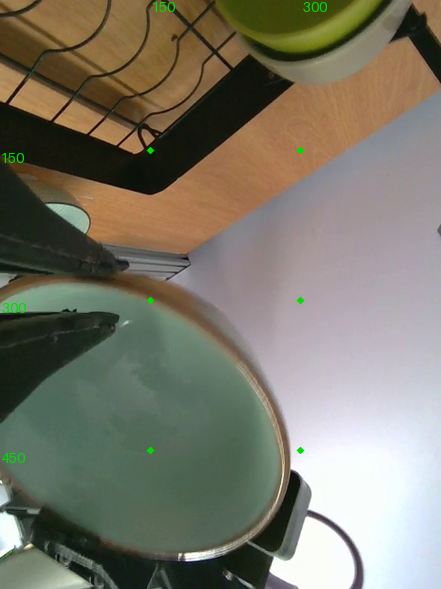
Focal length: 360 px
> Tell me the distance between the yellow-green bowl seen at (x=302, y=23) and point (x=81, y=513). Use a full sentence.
A string stretched from the yellow-green bowl seen at (x=302, y=23) to point (x=81, y=513) would measure 261 mm.
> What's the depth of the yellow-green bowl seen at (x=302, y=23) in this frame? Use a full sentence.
From the lens, the yellow-green bowl seen at (x=302, y=23) is about 190 mm away.
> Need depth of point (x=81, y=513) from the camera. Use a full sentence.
Relative to the camera, point (x=81, y=513) sits at a depth of 150 mm.
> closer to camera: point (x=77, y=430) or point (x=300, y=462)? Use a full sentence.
Of point (x=77, y=430) and point (x=300, y=462), the lower depth value goes to point (x=77, y=430).
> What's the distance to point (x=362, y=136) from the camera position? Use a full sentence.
Point (x=362, y=136) sits 635 mm from the camera.
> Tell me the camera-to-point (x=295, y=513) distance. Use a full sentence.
Seen from the camera, point (x=295, y=513) lies at a depth of 190 mm.
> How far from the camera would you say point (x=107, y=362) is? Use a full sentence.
From the lens, point (x=107, y=362) is about 139 mm away.
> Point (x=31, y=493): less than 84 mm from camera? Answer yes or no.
no
